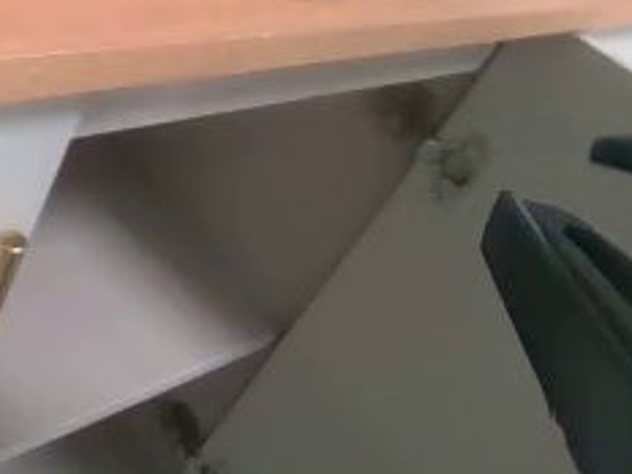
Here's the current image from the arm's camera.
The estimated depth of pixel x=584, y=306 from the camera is 4.5 inches.
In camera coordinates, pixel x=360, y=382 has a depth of 29.1 inches.
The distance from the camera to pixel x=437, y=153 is 25.7 inches.
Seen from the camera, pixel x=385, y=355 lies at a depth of 28.4 inches.
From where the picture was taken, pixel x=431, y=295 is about 27.1 inches away.
